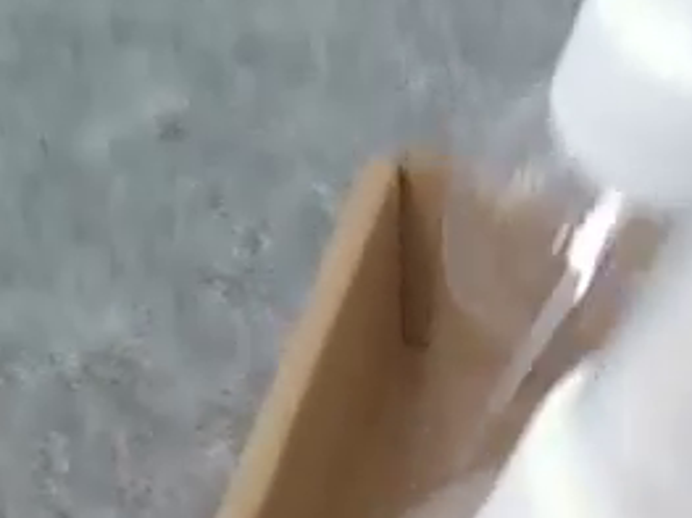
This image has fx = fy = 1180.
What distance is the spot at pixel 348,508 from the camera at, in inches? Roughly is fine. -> 8
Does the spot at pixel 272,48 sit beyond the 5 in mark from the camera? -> yes
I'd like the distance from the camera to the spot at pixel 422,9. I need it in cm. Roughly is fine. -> 27
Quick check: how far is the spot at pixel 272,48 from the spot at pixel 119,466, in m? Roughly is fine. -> 0.10
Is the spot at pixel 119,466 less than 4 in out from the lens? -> no
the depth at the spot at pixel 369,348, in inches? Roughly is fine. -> 8
